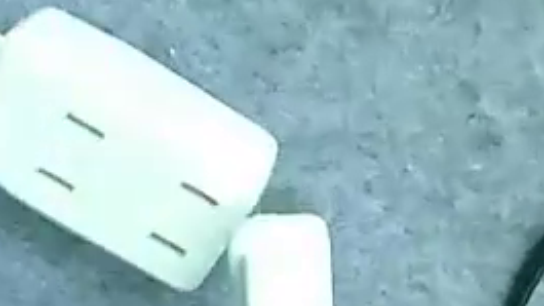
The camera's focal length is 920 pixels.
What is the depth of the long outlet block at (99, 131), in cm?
16.1
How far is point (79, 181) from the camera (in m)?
0.161
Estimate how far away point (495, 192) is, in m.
0.181
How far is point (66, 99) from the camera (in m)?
0.154
